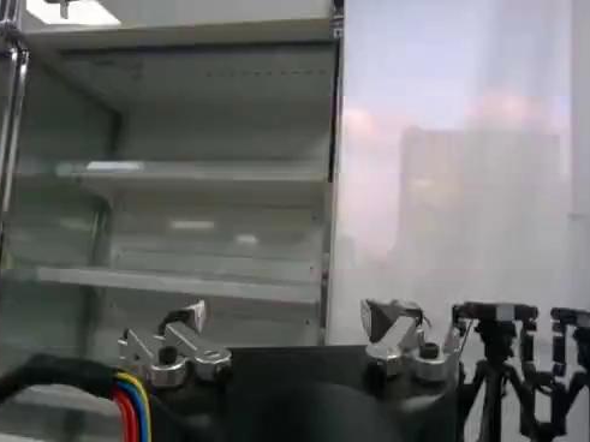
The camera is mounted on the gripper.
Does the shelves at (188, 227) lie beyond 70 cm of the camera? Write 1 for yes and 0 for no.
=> 1
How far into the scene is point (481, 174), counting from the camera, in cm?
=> 166 cm
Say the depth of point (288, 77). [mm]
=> 1342 mm
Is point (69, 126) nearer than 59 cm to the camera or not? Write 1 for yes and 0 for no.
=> 0
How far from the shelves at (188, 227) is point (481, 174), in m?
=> 1.21 m
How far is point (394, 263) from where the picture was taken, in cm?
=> 163 cm
